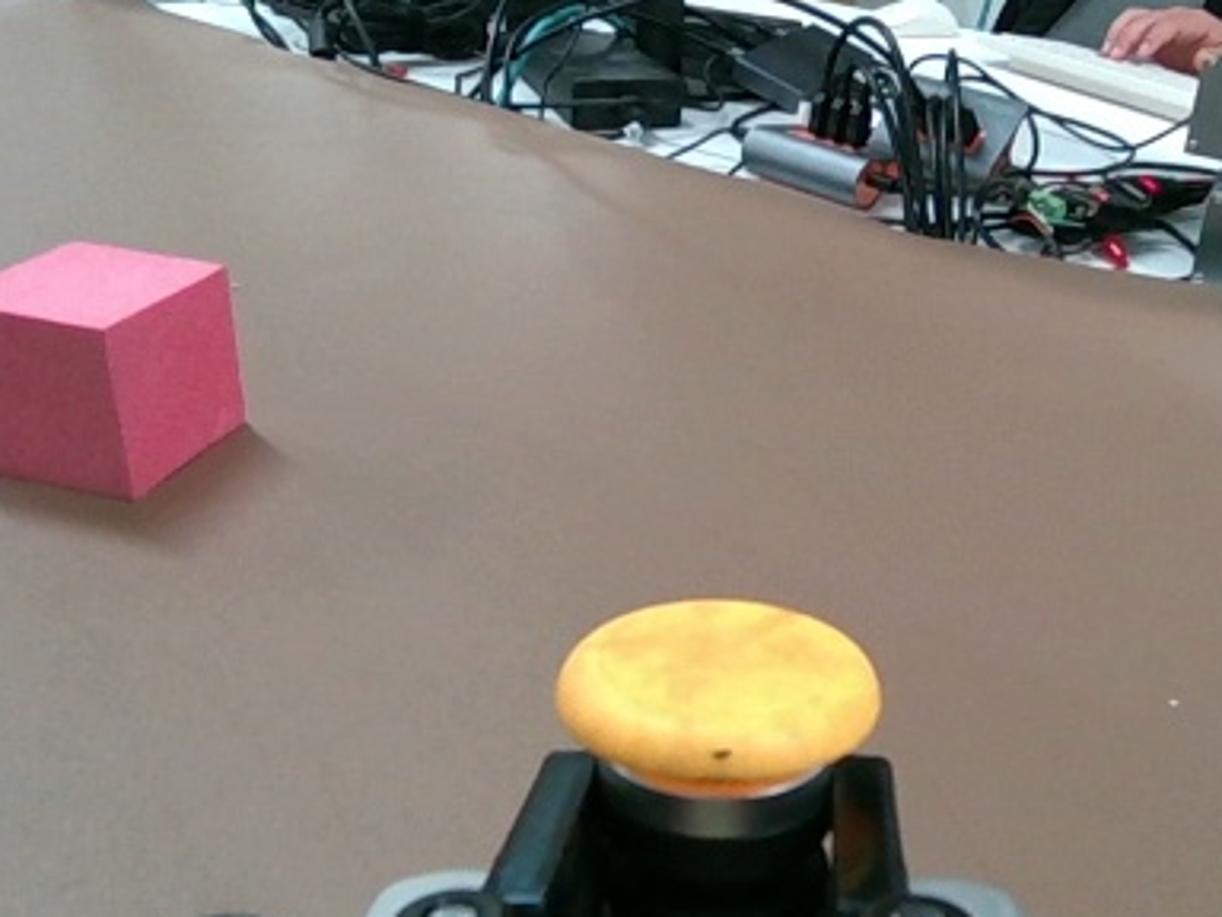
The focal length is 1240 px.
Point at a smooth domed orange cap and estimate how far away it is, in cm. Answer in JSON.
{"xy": [723, 698], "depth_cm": 14.7}
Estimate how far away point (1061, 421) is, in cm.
48.7
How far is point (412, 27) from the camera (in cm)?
102.2
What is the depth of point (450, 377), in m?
0.482
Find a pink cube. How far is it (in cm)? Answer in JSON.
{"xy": [93, 351], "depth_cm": 36.1}
